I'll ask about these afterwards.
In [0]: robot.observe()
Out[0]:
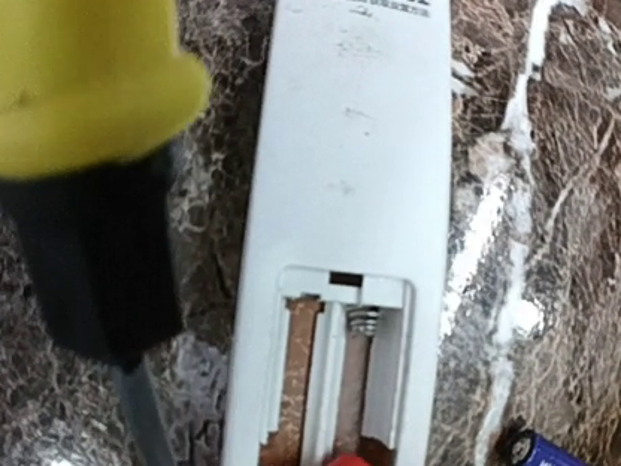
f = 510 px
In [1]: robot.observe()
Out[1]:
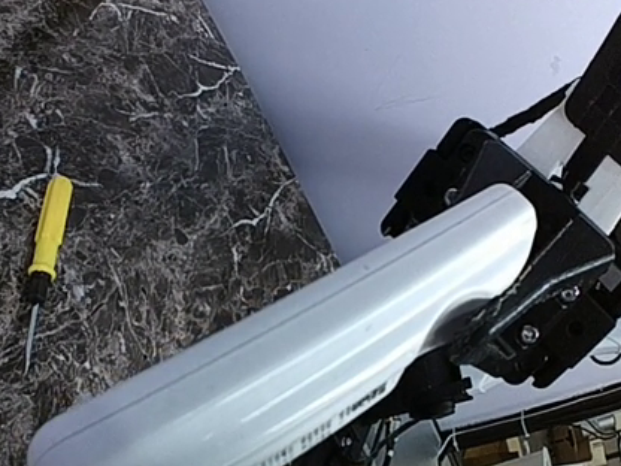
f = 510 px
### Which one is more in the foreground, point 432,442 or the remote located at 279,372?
The remote located at 279,372.

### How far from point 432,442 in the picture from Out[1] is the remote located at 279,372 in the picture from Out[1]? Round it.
31 inches.

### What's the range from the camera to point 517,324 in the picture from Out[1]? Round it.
7 inches.

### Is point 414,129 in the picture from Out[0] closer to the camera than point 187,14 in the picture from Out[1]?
Yes.

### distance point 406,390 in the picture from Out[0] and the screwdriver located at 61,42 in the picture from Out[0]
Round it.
3 inches.

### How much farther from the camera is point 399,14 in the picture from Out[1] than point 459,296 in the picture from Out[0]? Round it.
22 inches.

